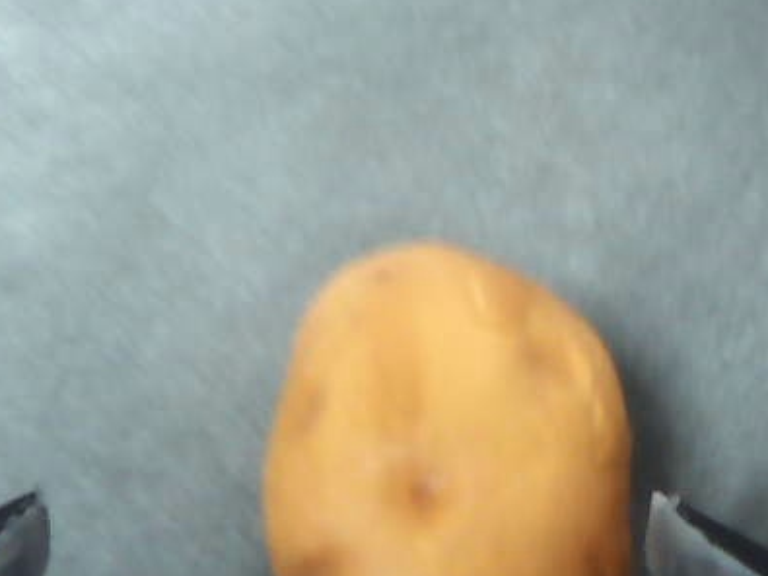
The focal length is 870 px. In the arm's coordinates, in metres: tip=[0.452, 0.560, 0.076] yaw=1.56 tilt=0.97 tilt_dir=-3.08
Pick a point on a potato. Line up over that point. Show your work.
Potato: at (448, 469)
Going straight down, the gripper lands at: (364, 514)
Error right in the picture ~ 0.013 m
Error up in the picture ~ 0.002 m
Picture right, in the arm's axes = (cos(yaw), sin(yaw)) = (cos(1.56), sin(1.56)) = (0.011, 1.000)
Picture up, in the arm's axes = (-sin(yaw), cos(yaw)) = (-1.000, 0.011)
Move = error right * picture right + error up * picture up = 0.013 * (0.011, 1.000) + 0.002 * (-1.000, 0.011) = (-0.002, 0.013) m
Target = tip + move = (0.452, 0.560) + (-0.002, 0.013) = (0.450, 0.573) m
Distance to move = sqrt((-0.002)**2 + 0.013**2) = 0.013 m
Lined up to begin with (within 0.02 m)? 0.013 < 0.02, so yes
